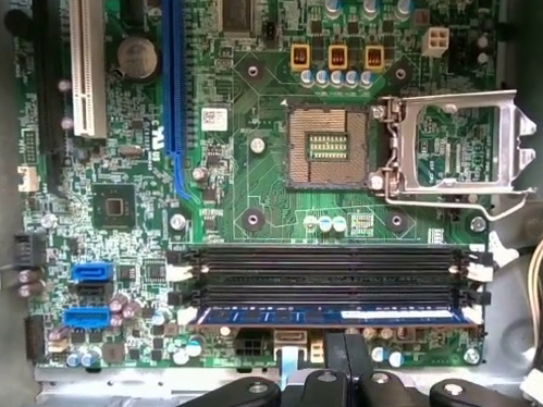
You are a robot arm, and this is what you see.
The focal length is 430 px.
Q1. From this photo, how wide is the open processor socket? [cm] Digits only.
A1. 4.0

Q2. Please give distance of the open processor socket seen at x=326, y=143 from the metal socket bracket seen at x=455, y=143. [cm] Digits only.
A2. 6.7

